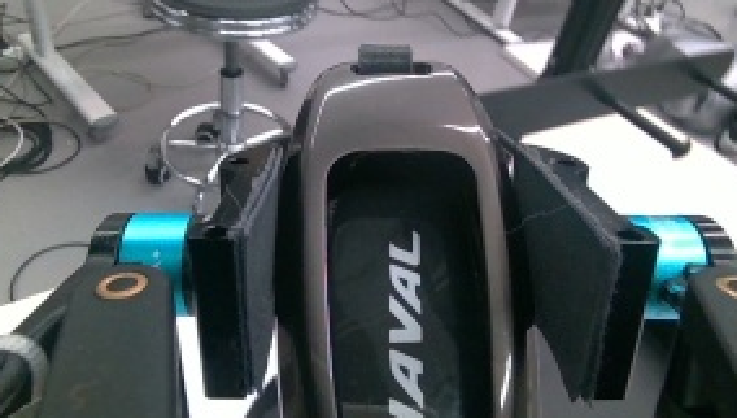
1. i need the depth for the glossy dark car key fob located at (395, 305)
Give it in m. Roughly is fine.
That's 0.09 m.
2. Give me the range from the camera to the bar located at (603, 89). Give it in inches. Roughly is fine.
That's 9 in.
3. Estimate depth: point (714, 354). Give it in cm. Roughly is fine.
Roughly 7 cm from the viewpoint.
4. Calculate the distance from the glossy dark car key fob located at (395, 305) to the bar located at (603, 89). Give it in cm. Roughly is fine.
About 18 cm, straight-line.
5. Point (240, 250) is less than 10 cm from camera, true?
Yes
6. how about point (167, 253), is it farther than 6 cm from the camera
Yes
